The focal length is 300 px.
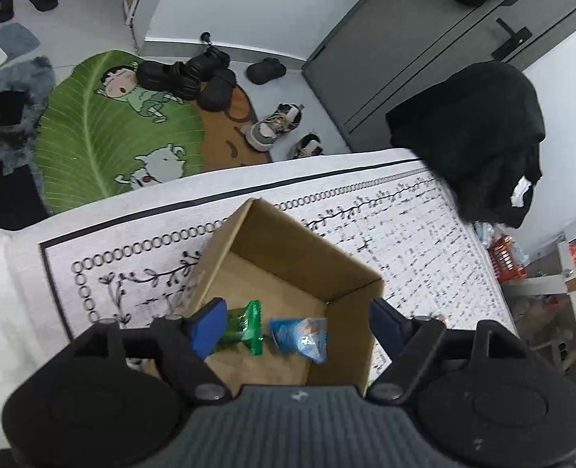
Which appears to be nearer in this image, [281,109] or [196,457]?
[196,457]

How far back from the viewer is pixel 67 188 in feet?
2.007

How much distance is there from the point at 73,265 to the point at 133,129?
732 millimetres

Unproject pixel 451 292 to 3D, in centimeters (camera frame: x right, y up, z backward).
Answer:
(31.1, -11.3, -50.9)

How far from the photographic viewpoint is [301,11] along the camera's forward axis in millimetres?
1094

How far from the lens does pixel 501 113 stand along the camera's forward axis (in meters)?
0.518

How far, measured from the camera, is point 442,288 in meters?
0.499

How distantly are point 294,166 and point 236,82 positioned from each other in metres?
0.876

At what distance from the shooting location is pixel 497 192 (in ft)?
2.125

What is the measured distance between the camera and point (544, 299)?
77.4cm

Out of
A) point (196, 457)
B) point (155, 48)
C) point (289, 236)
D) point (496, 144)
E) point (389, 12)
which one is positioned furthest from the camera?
point (389, 12)

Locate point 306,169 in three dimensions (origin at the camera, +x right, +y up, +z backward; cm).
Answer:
(2.6, 9.4, -43.1)

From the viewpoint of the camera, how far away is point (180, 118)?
908 mm

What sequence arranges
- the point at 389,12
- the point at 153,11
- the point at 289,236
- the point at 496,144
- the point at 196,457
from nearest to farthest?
1. the point at 196,457
2. the point at 289,236
3. the point at 496,144
4. the point at 153,11
5. the point at 389,12

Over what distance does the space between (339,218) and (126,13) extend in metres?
1.339

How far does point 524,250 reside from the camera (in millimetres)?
895

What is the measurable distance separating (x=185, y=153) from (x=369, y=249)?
0.671 meters

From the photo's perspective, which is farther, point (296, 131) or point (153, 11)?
point (296, 131)

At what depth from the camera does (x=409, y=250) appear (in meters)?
0.489

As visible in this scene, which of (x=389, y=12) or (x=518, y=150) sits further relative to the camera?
(x=389, y=12)

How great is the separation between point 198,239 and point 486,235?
757mm

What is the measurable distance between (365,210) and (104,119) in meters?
0.797

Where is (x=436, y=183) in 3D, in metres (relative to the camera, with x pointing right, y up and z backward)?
(0.355, 0.121, -0.655)
